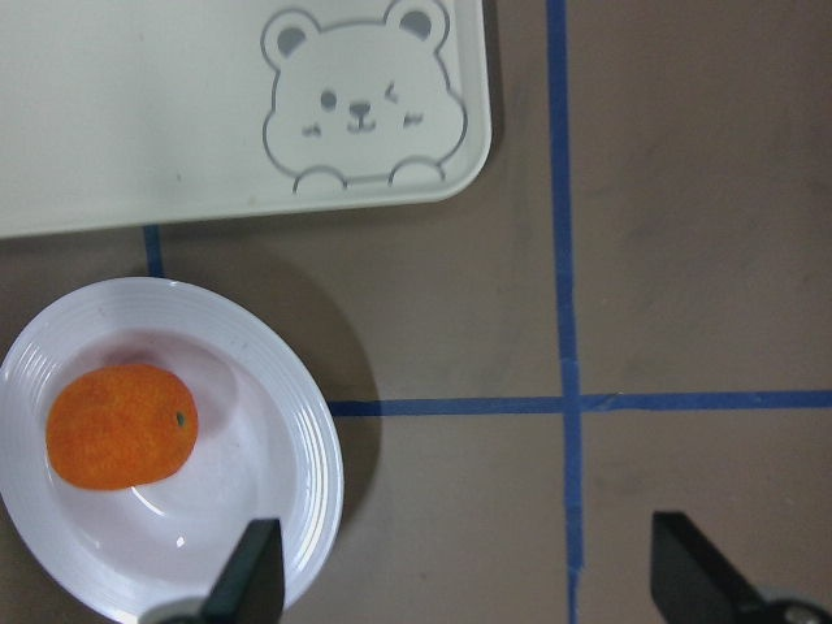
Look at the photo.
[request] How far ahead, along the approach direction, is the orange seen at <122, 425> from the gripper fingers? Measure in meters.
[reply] It's 0.157 m.
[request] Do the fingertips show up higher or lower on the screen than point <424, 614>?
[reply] The fingertips are higher in the frame.
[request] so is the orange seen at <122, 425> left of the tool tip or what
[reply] Yes.
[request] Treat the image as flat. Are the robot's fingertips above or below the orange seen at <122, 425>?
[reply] The robot's fingertips appear below the orange seen at <122, 425> in the image.
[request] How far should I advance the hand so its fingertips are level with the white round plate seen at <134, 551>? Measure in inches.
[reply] Still 8.4 in.
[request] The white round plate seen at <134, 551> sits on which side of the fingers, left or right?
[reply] Left for the white round plate seen at <134, 551>.
